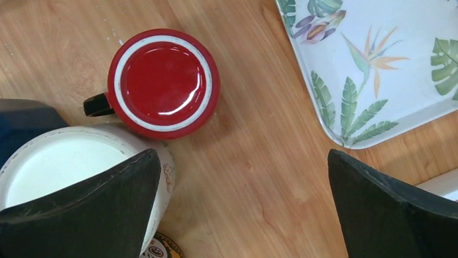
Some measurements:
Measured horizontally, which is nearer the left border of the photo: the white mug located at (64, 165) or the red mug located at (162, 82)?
The white mug
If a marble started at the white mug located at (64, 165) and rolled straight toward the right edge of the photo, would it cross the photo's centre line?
Yes
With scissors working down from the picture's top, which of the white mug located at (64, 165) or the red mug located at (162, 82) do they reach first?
The red mug
